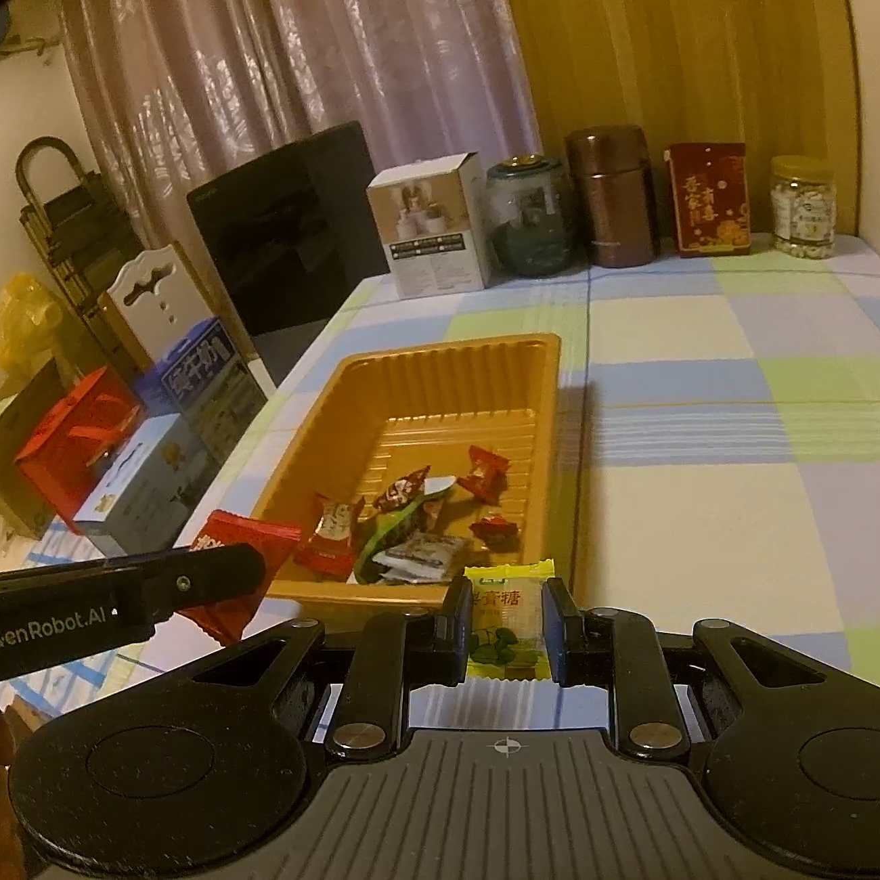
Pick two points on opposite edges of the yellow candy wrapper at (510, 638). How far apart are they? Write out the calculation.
True size ≈ 3.2 cm
Opposite edges: (509, 565), (511, 680)
Size in the image = √((511 - 509)² + (680 - 565)²) = 115 px
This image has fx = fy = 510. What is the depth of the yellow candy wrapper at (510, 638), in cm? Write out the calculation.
Distance from the camera = focal length × true size / size in the image = 510 × 3.2 / 115 = 14.2 cm
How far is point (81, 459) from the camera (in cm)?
86.5
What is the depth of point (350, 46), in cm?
112.9
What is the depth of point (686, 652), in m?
0.084
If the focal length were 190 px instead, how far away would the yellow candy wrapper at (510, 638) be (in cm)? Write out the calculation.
Distance from the camera = focal length × true size / size in the image = 190 × 3.2 / 115 = 5.3 cm
